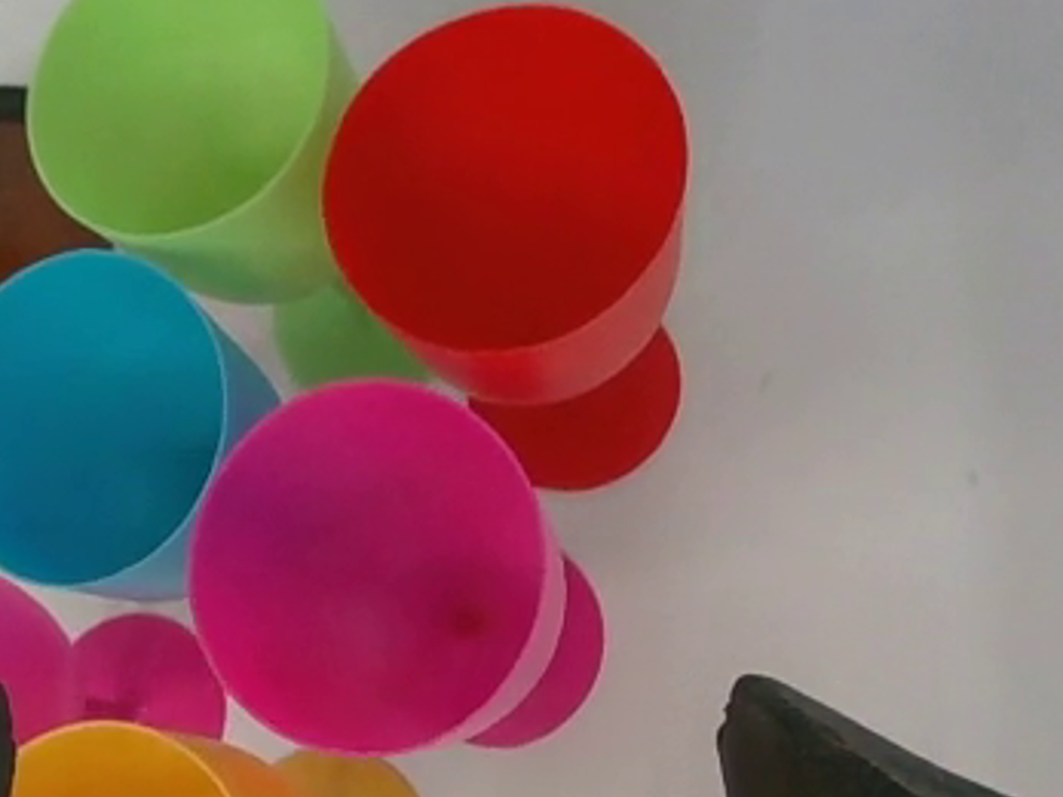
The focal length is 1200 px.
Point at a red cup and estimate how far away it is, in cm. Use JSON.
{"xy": [506, 163], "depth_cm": 29.4}
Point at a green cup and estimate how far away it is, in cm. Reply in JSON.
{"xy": [194, 78], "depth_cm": 33.5}
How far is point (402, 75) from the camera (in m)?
0.280
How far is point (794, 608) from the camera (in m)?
0.394
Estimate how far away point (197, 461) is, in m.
0.373
